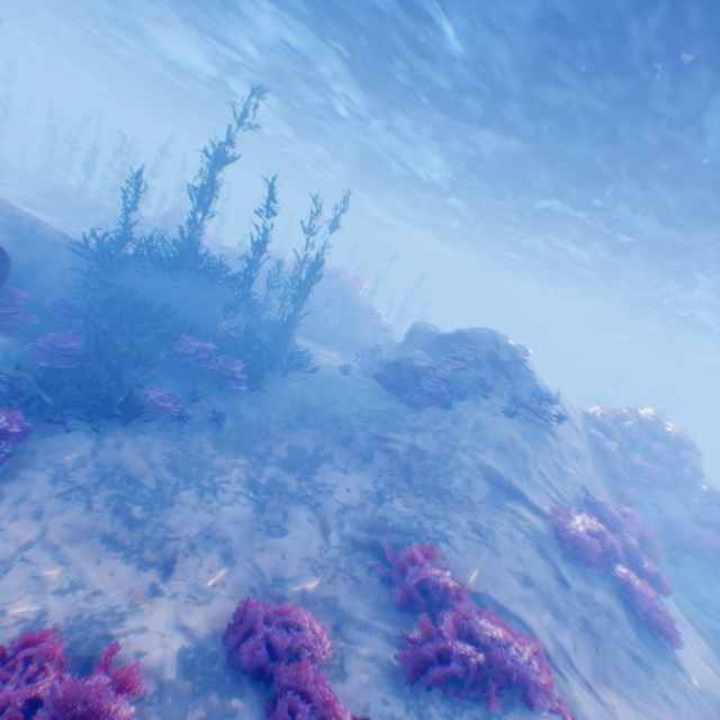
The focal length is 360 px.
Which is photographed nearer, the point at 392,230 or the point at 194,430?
the point at 194,430

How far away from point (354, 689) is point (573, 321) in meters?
67.1

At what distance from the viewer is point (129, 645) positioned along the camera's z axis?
16.4 feet

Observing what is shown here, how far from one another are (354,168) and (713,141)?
2478 centimetres

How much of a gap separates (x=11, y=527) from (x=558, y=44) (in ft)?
56.0

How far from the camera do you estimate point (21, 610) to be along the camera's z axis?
5.10m

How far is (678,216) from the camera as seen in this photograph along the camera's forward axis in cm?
1605

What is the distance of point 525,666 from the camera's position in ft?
17.6

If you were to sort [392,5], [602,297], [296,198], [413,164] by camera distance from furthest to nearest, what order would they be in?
[296,198] > [602,297] > [413,164] > [392,5]

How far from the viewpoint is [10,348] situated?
852cm

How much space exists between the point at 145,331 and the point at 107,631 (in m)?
7.59

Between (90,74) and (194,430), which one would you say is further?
(90,74)

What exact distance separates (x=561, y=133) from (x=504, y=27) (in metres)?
5.14

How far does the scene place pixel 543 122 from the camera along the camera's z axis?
13875 millimetres

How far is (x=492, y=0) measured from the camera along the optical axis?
9867 millimetres

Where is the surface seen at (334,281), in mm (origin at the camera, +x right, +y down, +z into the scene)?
(-1775, -5484, 25250)

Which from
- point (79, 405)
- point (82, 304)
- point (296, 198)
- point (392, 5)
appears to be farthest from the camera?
point (296, 198)

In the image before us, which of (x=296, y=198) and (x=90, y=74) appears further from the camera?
(x=296, y=198)

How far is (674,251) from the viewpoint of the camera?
19516mm

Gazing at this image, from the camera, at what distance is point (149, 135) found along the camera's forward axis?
72.0 meters

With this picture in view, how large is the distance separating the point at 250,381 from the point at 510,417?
907cm

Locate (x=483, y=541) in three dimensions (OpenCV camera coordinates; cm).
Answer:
(287, 423, 838)

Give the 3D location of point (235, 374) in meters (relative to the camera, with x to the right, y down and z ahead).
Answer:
(-3.98, 0.45, 11.54)
